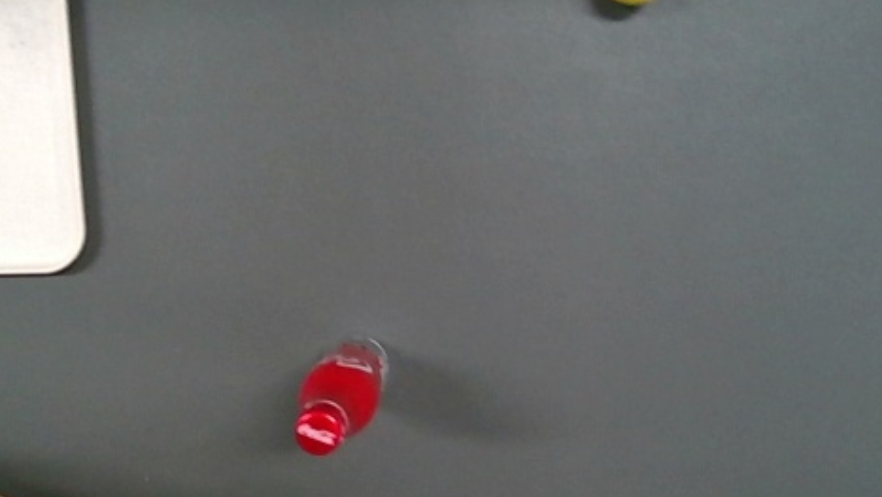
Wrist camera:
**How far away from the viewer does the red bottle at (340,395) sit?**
roughly 17.8 inches

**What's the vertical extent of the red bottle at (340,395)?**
roughly 7.4 inches

